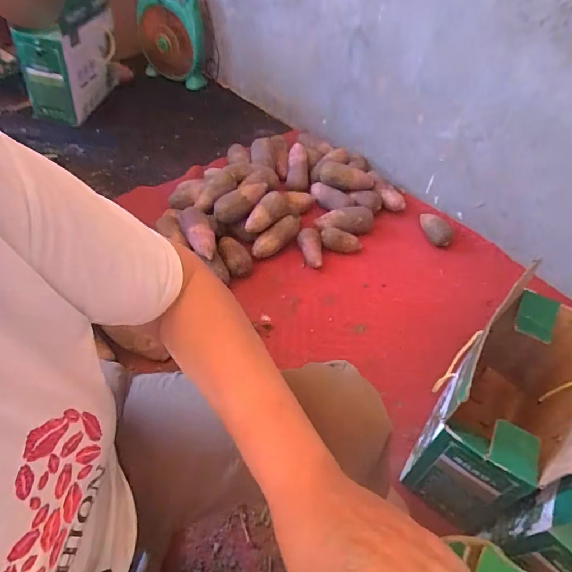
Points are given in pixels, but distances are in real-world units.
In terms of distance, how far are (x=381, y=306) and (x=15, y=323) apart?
3.013ft

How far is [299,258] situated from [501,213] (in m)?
0.563

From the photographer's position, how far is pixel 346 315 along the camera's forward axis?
3.346ft

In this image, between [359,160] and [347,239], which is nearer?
[347,239]

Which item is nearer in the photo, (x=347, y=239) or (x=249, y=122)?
(x=347, y=239)

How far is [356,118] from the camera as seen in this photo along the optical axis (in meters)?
1.339

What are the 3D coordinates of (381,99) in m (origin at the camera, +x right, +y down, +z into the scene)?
(0.284, -0.550, 1.218)

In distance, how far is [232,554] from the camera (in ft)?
2.275

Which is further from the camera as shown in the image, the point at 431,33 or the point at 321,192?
the point at 321,192

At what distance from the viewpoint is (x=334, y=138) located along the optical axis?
145.8cm

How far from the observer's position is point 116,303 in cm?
30.7

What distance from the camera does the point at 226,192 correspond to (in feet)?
3.516

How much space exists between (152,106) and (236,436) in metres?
1.406

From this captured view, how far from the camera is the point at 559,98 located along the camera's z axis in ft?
2.902

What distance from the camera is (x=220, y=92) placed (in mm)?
1530

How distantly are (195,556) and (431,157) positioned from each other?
1.097 meters

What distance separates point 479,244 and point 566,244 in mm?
202

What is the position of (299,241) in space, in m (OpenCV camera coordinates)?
(0.036, -0.117, 1.085)

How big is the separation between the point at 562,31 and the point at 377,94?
0.484 metres

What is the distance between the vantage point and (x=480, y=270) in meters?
1.104

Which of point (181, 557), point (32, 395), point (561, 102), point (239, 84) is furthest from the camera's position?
point (239, 84)

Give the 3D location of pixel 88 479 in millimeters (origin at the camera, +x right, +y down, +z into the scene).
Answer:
(-145, 142, 302)

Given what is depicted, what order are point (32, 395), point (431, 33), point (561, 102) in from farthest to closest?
point (431, 33) → point (561, 102) → point (32, 395)
